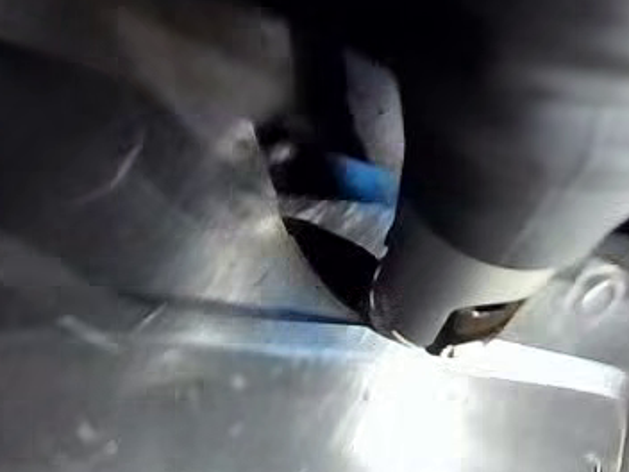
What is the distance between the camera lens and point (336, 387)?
0.434 ft

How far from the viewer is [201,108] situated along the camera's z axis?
4.45 inches

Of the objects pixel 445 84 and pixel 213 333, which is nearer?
pixel 445 84

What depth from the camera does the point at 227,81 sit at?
11.4 cm

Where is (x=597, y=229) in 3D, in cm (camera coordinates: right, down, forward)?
(4.0, -0.1, 7.4)

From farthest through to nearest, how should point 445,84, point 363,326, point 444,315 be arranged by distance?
point 363,326 > point 444,315 > point 445,84

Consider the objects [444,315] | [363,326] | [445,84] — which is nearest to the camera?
[445,84]

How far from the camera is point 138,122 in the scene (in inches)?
4.31

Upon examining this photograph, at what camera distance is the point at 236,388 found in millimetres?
124

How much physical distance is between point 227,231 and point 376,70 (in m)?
0.050

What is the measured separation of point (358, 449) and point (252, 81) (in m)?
0.092

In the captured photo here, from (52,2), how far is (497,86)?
0.276 feet

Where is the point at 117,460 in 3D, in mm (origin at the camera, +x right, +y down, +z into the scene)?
(-41, 46, 118)

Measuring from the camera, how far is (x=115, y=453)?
0.387 feet

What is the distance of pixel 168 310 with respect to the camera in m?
0.117

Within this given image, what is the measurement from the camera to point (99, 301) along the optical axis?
0.112 metres

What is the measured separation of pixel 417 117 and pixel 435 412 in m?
0.095

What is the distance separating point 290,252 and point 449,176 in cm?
5.7

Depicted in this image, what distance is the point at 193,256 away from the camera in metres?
0.117

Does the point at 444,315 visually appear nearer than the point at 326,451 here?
Yes

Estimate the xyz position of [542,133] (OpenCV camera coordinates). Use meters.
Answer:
(0.026, -0.012, 0.060)

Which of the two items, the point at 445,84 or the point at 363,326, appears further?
the point at 363,326
